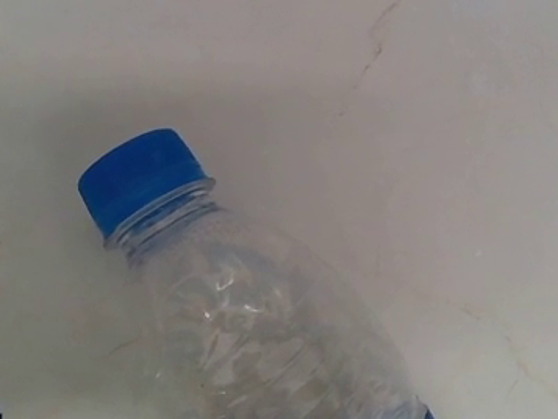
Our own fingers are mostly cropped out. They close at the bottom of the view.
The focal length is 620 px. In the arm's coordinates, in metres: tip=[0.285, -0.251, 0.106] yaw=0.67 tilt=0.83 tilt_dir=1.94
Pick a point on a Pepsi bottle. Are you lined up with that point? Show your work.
Pepsi bottle: at (285, 391)
Where the gripper would land, going straight down: (228, 394)
Error right in the picture ≈ 0.013 m
Error up in the picture ≈ 0.000 m
Picture right, in the arm's axes = (cos(yaw), sin(yaw)) = (cos(0.67), sin(0.67)) = (0.784, 0.621)
Picture up, in the arm's axes = (-sin(yaw), cos(yaw)) = (-0.621, 0.784)
Move = error right × picture right + error up × picture up = 0.013 × (0.784, 0.621) + 0.000 × (-0.621, 0.784) = (0.010, 0.008) m
New position = tip + move = (0.285, -0.251) + (0.010, 0.008) = (0.295, -0.243) m
Length of the move = √(0.010² + 0.008²) = 0.013 m
Lined up (within 0.02 m)? 0.013 < 0.02, so yes
